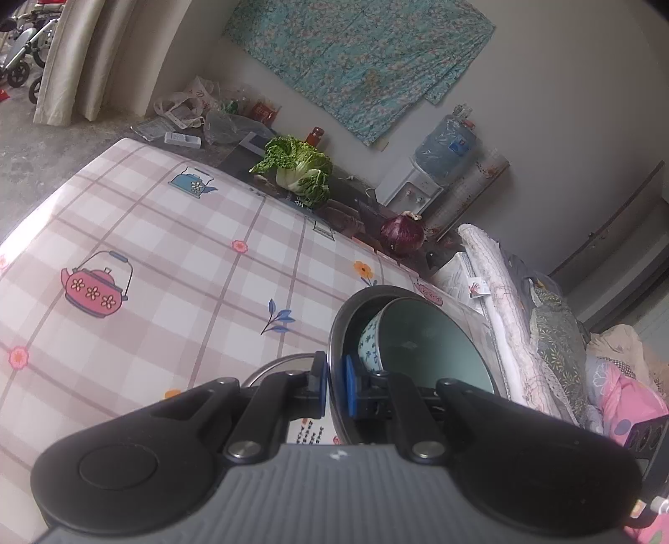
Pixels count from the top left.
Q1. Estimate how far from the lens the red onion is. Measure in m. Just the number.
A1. 0.66

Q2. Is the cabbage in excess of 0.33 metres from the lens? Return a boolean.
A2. true

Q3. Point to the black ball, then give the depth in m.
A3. no black ball visible

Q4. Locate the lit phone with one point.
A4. lit phone not visible

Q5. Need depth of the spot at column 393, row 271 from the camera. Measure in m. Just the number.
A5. 0.55

